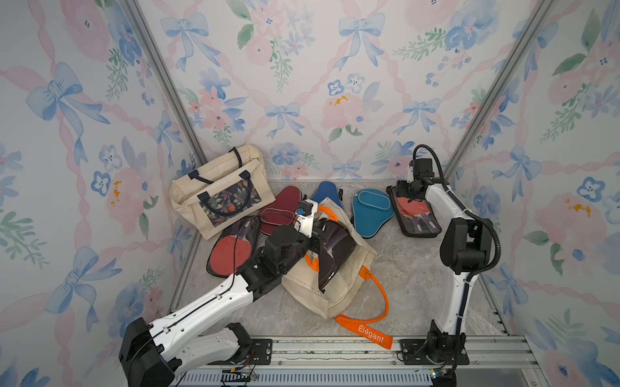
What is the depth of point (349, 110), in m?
0.98
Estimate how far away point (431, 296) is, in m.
0.88
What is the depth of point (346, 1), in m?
0.72
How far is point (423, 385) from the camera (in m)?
0.71
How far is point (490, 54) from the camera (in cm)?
81.2
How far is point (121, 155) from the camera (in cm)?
66.5
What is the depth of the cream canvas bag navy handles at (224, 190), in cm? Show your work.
True span ≈ 26.1 cm
Opposite edges: (208, 163), (241, 216)
Span in the image = sqrt((241 - 208)^2 + (216 - 163)^2) = 62 px
Focal length ≈ 240 px
Depth = focal length * true span / span in the image = 240 * 26.1 / 62 = 101.0 cm
